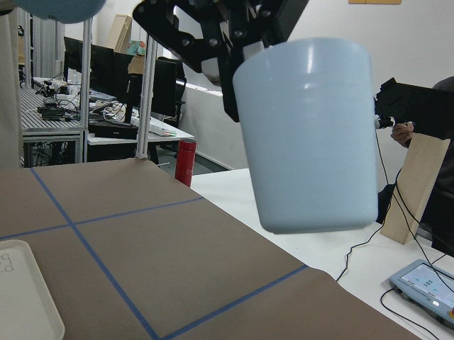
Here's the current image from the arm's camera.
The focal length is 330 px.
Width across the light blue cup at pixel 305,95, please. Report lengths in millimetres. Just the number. 65
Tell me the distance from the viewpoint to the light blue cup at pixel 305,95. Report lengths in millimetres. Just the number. 151
